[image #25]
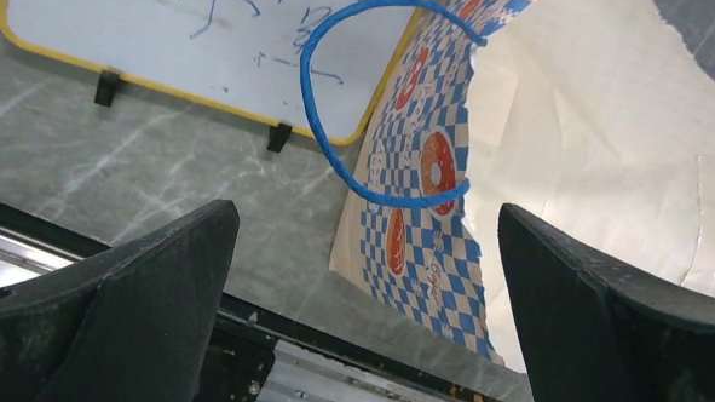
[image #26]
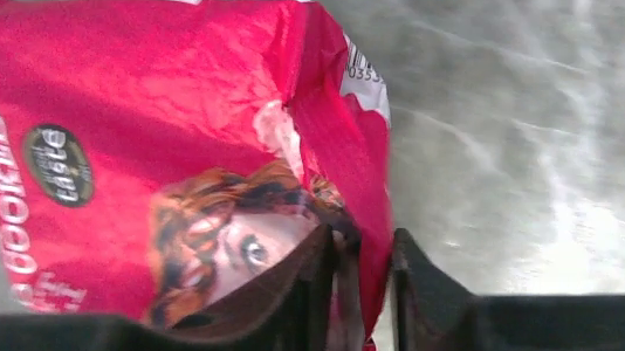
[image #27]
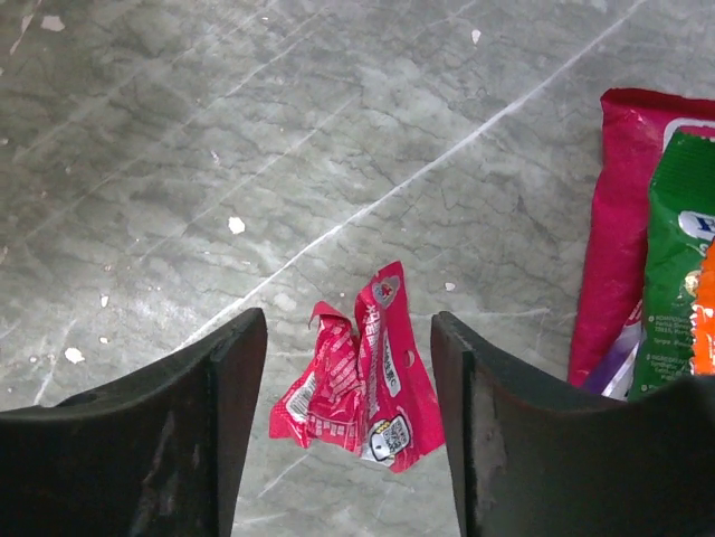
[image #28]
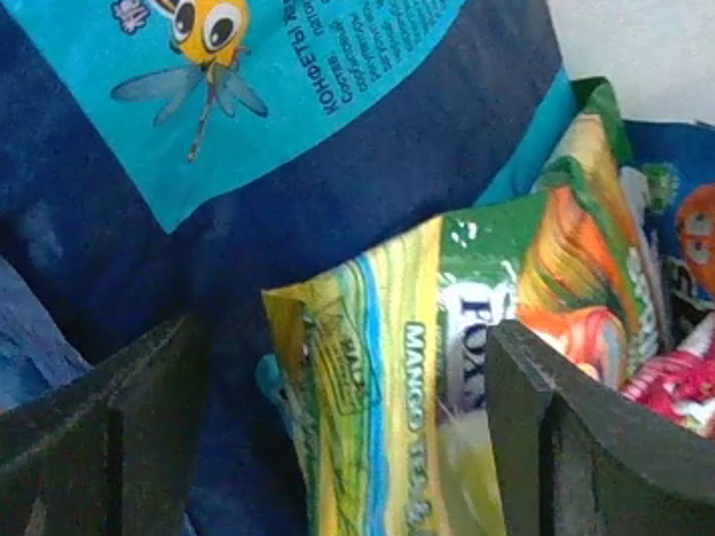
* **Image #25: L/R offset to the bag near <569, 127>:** right by 182 millimeters
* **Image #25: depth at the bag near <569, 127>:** 481 millimeters
